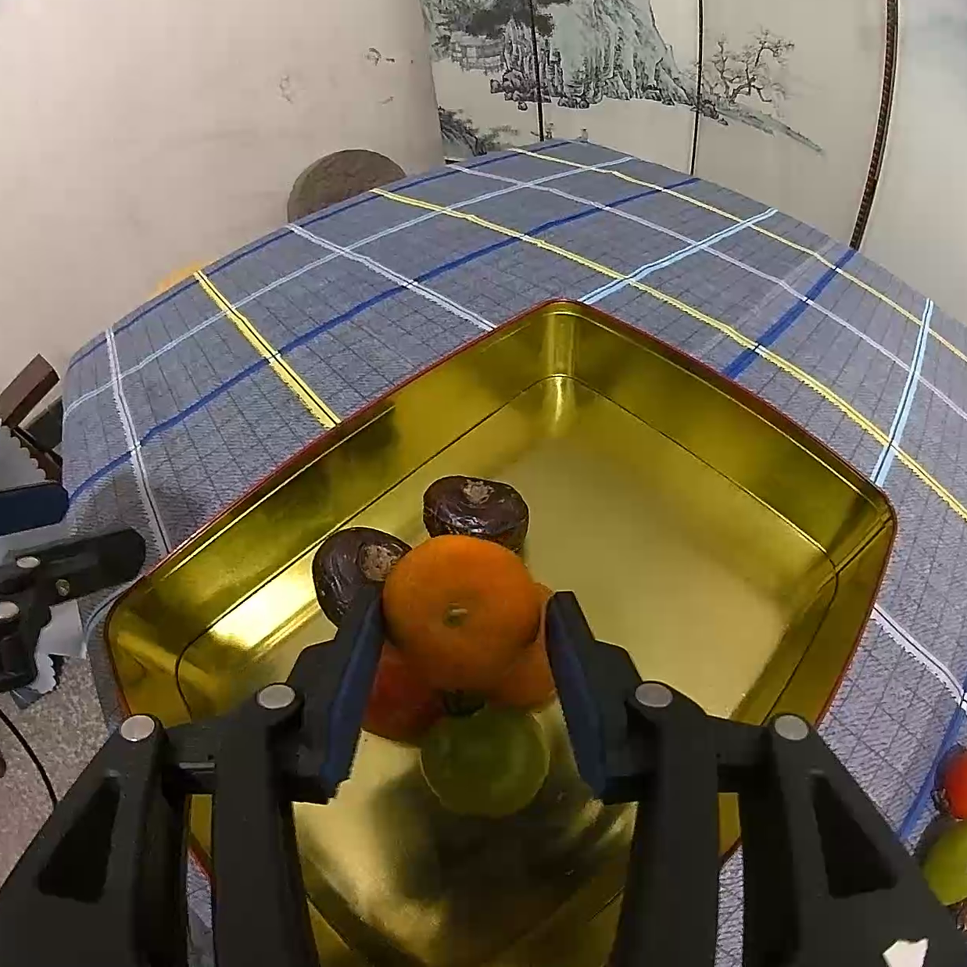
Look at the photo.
Using screen coordinates where y increases downward, is the dy needed to move a cursor from the green fruit at (485, 764) to the brown fruit at (467, 506) negative or positive?
a. negative
b. positive
a. negative
Relative to the brown fruit at (467, 506), does the orange fruit at (463, 601) belong to the foreground or the background of the shot?
a. the background
b. the foreground
b. the foreground
Suppose someone insists the green fruit at (485, 764) is not closer to the camera than the brown fruit at (467, 506). Are they right or wrong?
a. right
b. wrong
b. wrong
If the gripper ignored the item closer to the image's bottom edge, which of the orange fruit at (463, 601) or the green fruit at (485, 764) would it pick?
a. the orange fruit
b. the green fruit
a. the orange fruit
